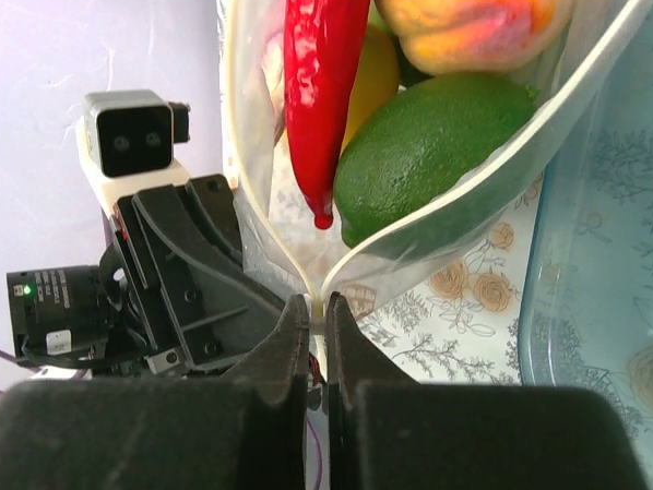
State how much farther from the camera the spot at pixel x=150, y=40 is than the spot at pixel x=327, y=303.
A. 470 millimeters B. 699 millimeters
A.
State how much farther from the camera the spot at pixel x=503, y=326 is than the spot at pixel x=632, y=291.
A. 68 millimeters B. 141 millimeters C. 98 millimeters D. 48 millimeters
A.
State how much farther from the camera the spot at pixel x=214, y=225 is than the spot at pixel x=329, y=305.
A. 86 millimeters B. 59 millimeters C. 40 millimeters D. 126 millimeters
A.
